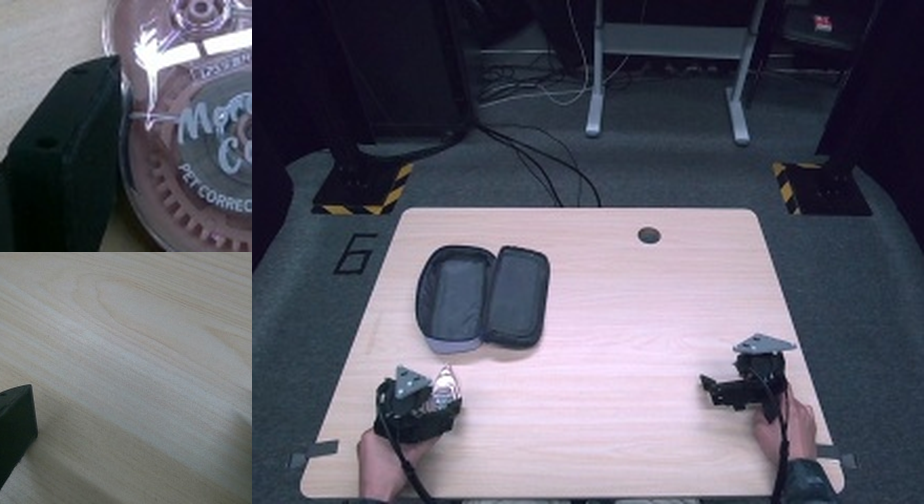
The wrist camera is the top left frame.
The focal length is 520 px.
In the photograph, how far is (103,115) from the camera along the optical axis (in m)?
0.081

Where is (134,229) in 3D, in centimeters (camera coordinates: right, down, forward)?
(0.2, 1.8, 9.4)

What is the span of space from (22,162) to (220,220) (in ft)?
0.108

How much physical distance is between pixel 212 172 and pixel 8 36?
64 mm

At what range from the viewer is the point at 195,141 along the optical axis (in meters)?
0.086

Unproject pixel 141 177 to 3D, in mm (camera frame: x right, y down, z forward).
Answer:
(3, 8, 88)

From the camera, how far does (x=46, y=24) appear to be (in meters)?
0.124

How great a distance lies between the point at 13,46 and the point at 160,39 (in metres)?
0.043

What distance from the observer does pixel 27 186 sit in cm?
7.1

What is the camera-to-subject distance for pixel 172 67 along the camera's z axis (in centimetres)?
9.1

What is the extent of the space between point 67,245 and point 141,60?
36 mm

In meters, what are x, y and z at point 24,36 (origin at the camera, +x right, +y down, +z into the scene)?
(-0.023, -0.021, 0.123)

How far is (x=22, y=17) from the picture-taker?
0.125 metres

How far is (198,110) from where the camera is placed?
8.7 centimetres

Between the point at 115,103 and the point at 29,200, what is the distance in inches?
0.88

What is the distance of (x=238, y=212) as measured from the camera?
8.3cm

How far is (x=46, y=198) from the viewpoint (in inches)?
2.79
